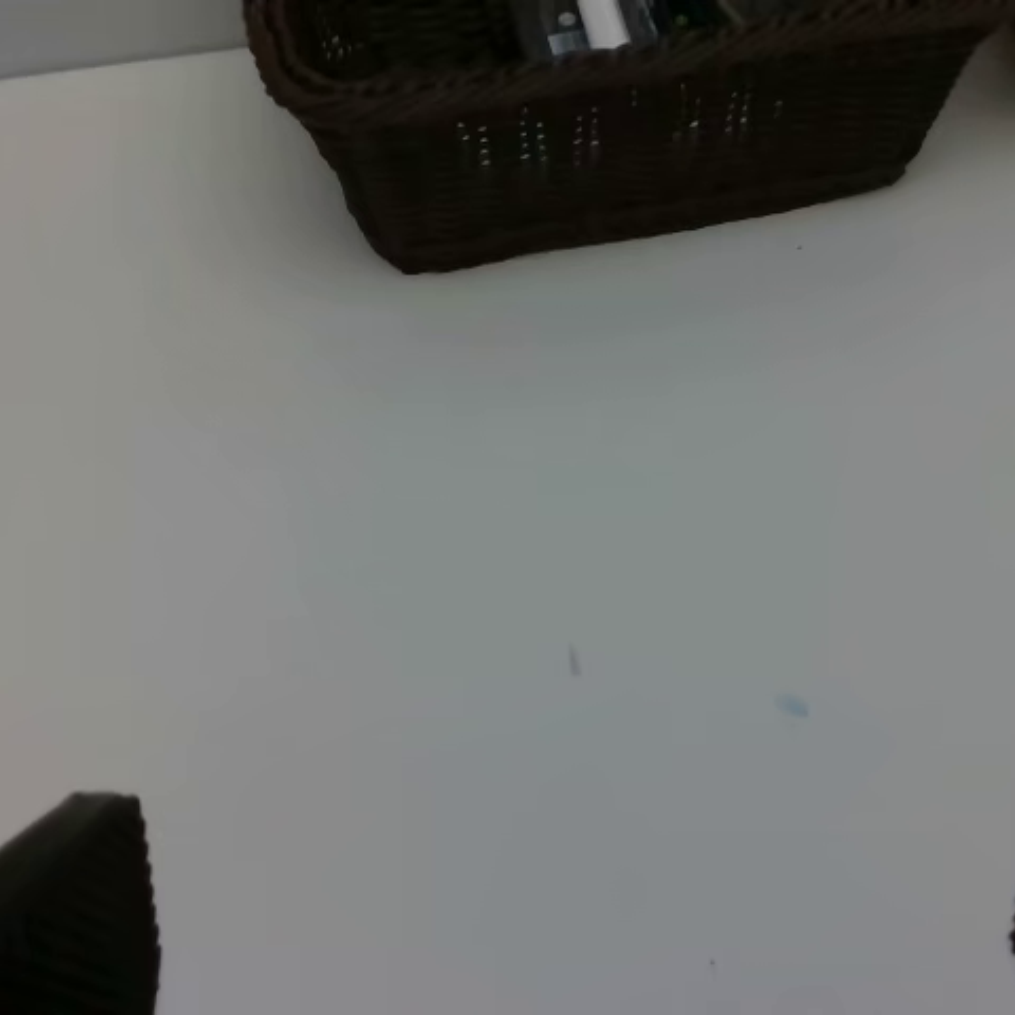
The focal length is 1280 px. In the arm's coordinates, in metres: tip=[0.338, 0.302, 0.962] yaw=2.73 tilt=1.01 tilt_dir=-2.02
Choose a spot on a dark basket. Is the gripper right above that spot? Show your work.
Dark basket: at (646, 125)
Spot straight below the gripper: below the picture
Gap right in the picture ~ 0.050 m
Gap up in the picture ~ 0.356 m
Picture right, in the arm's axes = (cos(yaw), sin(yaw)) = (cos(2.73), sin(2.73)) = (-0.916, 0.400)
Picture up, in the arm's axes = (-sin(yaw), cos(yaw)) = (-0.400, -0.916)
Move = gap right * picture right + gap up * picture up = 0.050 * (-0.916, 0.400) + 0.356 * (-0.400, -0.916) = (-0.188, -0.306) m
Goal = tip + move = (0.338, 0.302) + (-0.188, -0.306) = (0.150, -0.004) m
Distance to move = sqrt((-0.188)**2 + (-0.306)**2) = 0.359 m
Lined up (within 0.02 m)? 0.359 >= 0.02, so no
